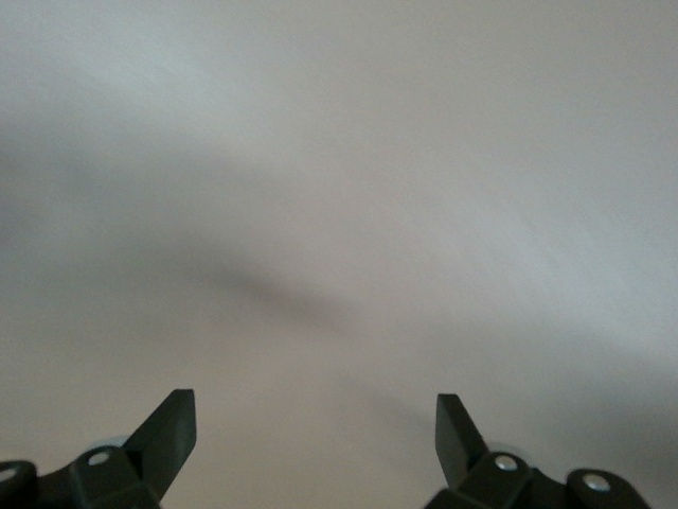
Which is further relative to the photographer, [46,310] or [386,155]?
[46,310]

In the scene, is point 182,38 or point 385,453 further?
point 385,453

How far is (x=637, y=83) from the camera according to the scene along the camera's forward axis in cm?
25.6

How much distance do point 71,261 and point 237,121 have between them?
0.497 feet

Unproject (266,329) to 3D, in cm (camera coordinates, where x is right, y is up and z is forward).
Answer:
(-5.2, -4.8, 28.3)

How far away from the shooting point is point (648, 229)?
0.873 feet

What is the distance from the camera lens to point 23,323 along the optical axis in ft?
0.95

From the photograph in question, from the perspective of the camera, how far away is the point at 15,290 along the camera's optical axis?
28.7cm

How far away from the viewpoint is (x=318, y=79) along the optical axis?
263mm

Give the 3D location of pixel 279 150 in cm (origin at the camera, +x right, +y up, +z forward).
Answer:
(-4.1, 7.1, 26.9)

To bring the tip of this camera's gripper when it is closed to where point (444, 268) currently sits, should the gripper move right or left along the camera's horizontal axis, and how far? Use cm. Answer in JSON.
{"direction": "right", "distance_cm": 7.8}

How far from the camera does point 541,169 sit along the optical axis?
0.867 ft

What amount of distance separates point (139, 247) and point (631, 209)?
1.079 feet

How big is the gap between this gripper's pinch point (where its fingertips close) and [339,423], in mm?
137

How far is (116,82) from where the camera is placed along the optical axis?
268 mm

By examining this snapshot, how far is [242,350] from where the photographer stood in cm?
28.6

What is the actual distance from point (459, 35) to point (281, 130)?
12.7 cm

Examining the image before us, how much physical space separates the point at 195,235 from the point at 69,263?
0.303 feet

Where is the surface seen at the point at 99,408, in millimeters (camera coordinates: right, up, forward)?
(-176, -108, 295)

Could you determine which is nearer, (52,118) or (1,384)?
(52,118)

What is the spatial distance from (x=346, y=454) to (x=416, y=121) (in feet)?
0.77

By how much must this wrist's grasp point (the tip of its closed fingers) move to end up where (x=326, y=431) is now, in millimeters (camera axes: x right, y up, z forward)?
(-1, -60, 126)

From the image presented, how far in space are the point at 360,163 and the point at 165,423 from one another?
0.19 meters

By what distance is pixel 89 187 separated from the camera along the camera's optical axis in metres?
0.28

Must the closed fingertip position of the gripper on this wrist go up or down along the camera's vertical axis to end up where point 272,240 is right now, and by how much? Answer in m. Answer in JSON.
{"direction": "up", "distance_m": 0.075}
